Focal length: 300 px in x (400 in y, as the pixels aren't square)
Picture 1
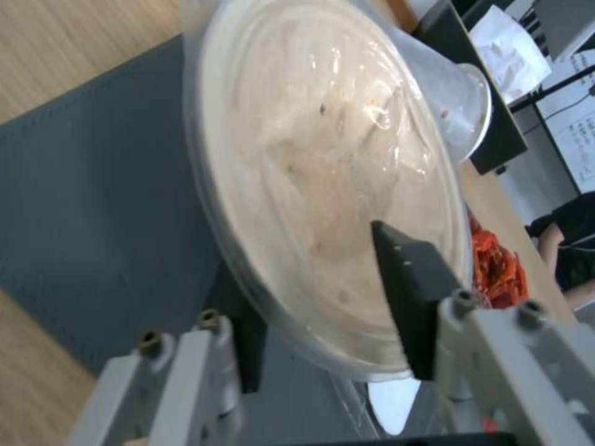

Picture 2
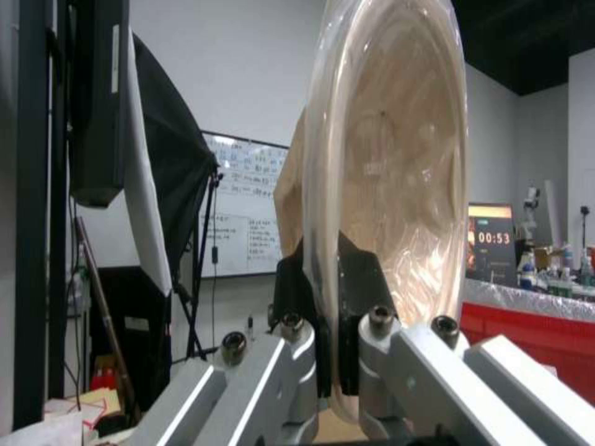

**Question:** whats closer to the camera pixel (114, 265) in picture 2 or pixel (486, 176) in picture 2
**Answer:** pixel (114, 265) in picture 2

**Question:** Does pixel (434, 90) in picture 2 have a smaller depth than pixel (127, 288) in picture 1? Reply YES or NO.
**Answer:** NO

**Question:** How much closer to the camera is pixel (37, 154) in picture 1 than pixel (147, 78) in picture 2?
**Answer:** 902 mm

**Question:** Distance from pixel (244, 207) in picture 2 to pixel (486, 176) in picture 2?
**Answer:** about 3987 mm

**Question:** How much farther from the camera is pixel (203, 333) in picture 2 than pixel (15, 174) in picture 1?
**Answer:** 2411 mm

